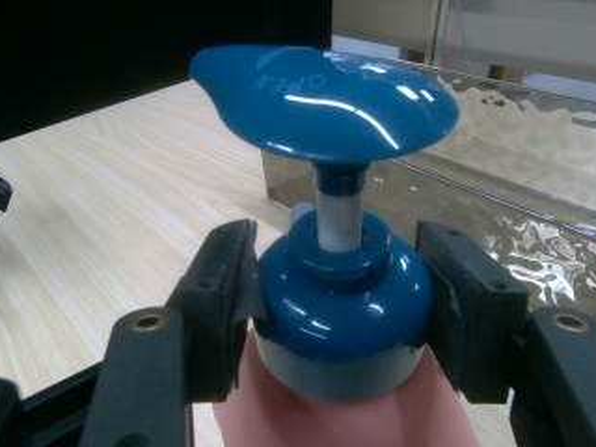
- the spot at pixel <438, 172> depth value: 35.2cm.
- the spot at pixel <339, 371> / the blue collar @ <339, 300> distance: 1.1cm.
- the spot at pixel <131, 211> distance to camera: 33.3cm.
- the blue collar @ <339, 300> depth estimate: 6.7cm.
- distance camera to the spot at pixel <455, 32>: 149.7cm.
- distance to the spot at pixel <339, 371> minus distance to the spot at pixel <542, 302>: -13.3cm.
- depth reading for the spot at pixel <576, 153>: 29.3cm.
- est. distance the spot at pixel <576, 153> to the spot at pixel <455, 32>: 142.5cm.
